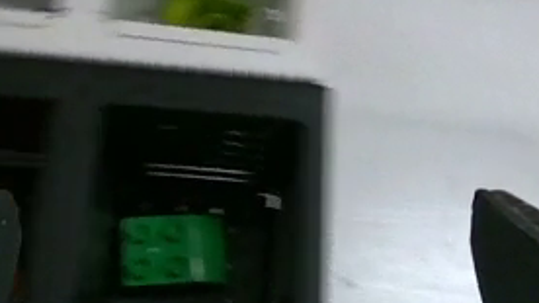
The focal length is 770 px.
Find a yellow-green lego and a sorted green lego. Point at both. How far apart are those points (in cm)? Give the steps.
Yellow-green lego: pixel (207, 8), depth: about 39.7 cm
Sorted green lego: pixel (170, 249), depth: about 34.9 cm
Difference in the image plane: about 11.7 cm
Depth difference = 39.7 - 34.9 = 4.8 cm
Distance = sqrt(difference in the image plane^2 + depth difference^2) = sqrt(11.7^2 + 4.8^2) = 12.6 cm
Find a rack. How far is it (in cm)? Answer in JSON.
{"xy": [313, 212], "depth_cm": 27.5}
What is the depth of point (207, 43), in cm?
29.4
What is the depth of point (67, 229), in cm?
26.4
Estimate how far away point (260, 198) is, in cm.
38.2
